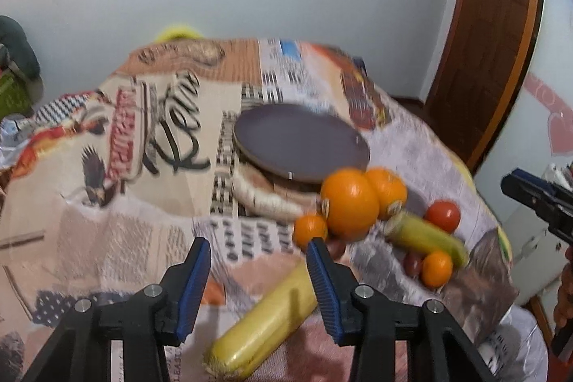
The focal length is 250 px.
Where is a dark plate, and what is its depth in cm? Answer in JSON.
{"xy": [300, 145], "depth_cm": 34.1}
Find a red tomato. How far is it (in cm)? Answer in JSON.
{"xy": [444, 214], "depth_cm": 23.5}
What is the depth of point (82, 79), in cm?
107.0
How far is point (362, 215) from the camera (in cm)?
21.0
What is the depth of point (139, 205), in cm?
22.6
